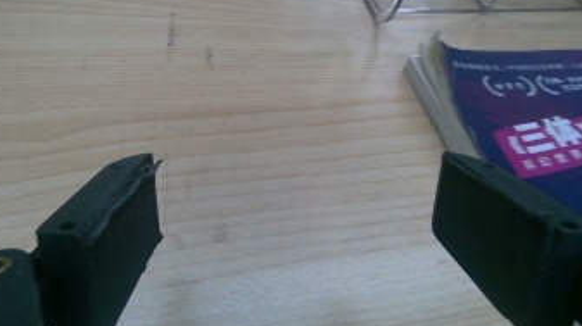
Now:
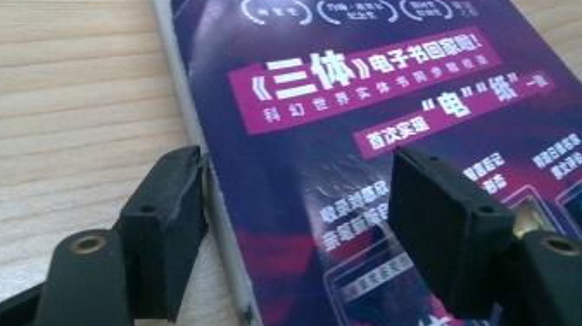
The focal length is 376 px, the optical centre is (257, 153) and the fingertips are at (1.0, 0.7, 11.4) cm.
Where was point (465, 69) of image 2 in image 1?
out of view
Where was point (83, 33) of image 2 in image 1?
[371, 101]
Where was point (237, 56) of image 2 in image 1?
[493, 120]
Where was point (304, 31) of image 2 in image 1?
[533, 101]
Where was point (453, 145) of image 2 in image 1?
out of view
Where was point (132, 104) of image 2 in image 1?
[416, 152]
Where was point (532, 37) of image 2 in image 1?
out of view
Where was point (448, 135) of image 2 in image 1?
out of view
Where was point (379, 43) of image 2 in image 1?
out of view
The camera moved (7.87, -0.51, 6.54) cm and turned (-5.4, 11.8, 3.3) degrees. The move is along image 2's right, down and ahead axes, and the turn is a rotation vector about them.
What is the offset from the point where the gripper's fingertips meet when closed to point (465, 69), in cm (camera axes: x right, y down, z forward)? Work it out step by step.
Match in image 1: out of view, so can't triangulate
Depth: about 15.6 cm
Right of the camera = (x - centre x) * depth / focal length = (465 - 257) * 15.6 / 376 = 8.6 cm
Down from the camera = (y - centre y) * depth / focal length = (69 - 153) * 15.6 / 376 = -3.5 cm
From the fingertips = (right, down, depth) - fingertips = (8.6, -3.5, 15.6) - (1.0, 0.7, 11.4) = (7.6, -4.2, 4.2) cm
Between the fingers? no
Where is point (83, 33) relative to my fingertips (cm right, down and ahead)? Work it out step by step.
Match in image 1: (371, 101)
Lens distortion: small
Corrected for the turn = (371, 101) rotated by (5.4, -11.8, -3.3) degrees = (288, 63)
Shift in x = 288 - 83 = 205 px
Pixels from centre = 288 - 257 = 31 px
Depth = (focal length * move right - pixels from centre * move ahead) / shift = (376 * 7.87 - 31 * 6.54) / 205 = (2959.12 - 202.74) / 205 = 2756.38 / 205 = 13.4 cm
Right of the camera = (x - centre x) * depth / focal length = (83 - 257) * 13.4 / 376 = -6.2 cm
Down from the camera = (y - centre y) * depth / focal length = (33 - 153) * 13.4 / 376 = -4.3 cm
From the fingertips = (right, down, depth) - fingertips = (-6.2, -4.3, 13.4) - (1.0, 0.7, 11.4) = (-7.2, -5.0, 2.0) cm
Between the fingers? no
